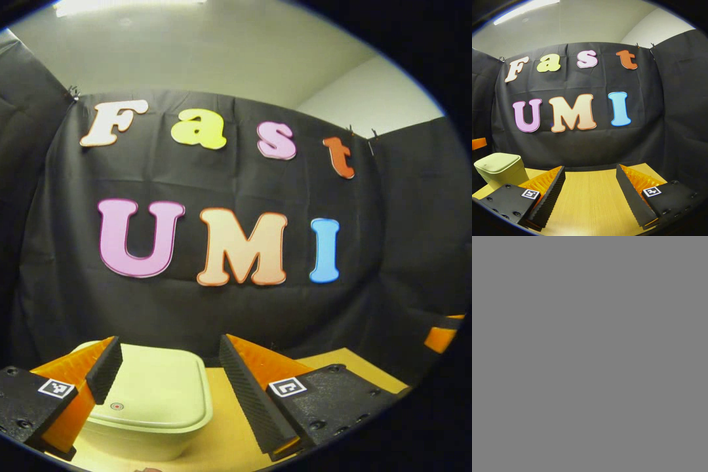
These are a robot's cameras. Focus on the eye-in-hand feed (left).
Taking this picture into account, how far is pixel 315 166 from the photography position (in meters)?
0.844

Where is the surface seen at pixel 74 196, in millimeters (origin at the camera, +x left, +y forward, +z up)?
(566, 566, 175)

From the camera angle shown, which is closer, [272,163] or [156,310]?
[156,310]

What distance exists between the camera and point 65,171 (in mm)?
556

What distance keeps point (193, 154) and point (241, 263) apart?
0.483m

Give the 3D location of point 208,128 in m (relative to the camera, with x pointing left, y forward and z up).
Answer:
(0.080, 0.765, 0.510)

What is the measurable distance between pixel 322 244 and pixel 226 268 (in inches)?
15.71

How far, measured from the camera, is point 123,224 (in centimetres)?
61.2

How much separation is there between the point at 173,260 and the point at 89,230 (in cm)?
32.2

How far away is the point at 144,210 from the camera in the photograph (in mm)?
635

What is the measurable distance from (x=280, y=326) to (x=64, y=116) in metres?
1.446

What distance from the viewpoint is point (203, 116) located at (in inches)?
30.27

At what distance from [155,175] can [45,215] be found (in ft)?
1.516

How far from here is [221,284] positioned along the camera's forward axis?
2.242 feet

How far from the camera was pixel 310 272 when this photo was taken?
2.510 feet

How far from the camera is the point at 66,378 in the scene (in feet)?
0.167

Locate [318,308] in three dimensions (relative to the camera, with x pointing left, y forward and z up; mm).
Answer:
(-367, 772, -325)

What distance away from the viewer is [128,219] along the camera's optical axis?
2.029ft

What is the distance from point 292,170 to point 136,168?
0.617 meters

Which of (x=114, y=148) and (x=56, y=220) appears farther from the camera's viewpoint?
(x=114, y=148)
